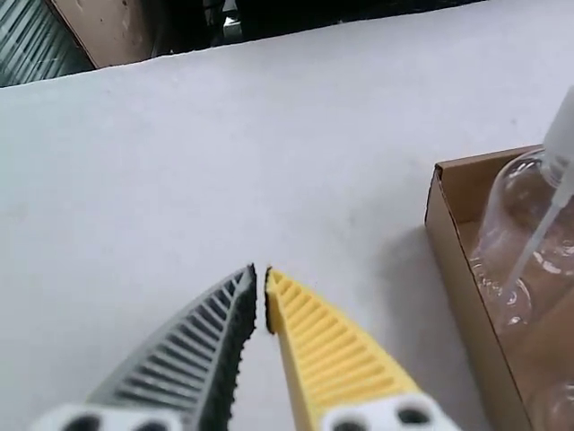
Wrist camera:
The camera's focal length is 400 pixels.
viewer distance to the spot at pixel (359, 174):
278 mm
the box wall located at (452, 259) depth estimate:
195 mm
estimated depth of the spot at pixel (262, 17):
539 mm
